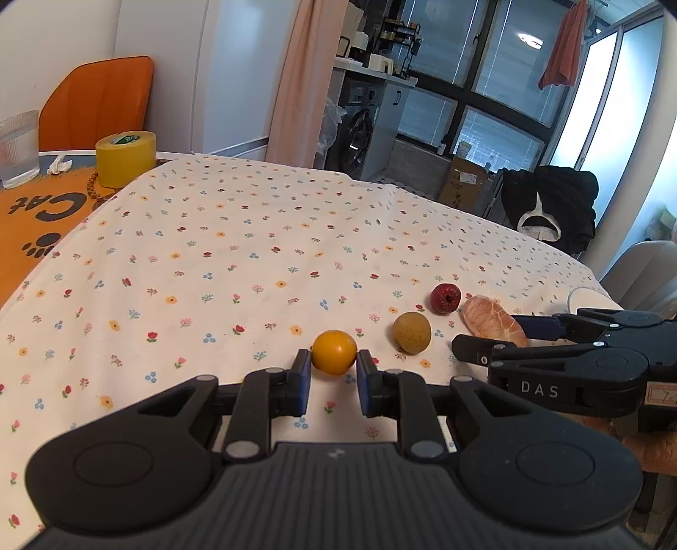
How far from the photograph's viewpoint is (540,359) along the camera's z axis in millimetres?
134

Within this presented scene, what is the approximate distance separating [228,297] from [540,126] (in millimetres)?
2759

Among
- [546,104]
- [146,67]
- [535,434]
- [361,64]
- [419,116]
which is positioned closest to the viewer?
[535,434]

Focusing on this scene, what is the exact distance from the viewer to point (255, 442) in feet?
0.205

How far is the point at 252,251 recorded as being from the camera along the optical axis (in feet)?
0.803

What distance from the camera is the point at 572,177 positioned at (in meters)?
0.915

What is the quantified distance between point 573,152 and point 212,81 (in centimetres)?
202.5

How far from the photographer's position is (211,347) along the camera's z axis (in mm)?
169

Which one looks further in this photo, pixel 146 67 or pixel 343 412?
pixel 146 67

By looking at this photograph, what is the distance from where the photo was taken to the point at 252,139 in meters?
0.948

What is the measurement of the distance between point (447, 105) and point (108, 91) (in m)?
2.474

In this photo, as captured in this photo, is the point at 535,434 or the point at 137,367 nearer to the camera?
the point at 535,434

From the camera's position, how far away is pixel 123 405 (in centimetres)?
12.2

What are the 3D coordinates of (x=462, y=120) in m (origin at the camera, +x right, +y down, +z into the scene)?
(1.064, -1.370, 2.248)

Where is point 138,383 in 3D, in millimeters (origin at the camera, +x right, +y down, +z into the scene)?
(-105, 53, 138)

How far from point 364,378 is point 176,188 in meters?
0.290

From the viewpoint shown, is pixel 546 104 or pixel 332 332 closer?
pixel 332 332

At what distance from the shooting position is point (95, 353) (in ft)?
0.429

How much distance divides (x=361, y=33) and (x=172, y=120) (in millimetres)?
1505

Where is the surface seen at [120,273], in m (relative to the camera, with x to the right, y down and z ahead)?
(-0.144, -0.007, 0.176)

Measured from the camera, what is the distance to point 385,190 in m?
0.394

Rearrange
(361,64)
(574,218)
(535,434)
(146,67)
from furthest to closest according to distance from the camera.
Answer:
(361,64) > (574,218) > (146,67) > (535,434)

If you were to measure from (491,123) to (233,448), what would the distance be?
2.837 m
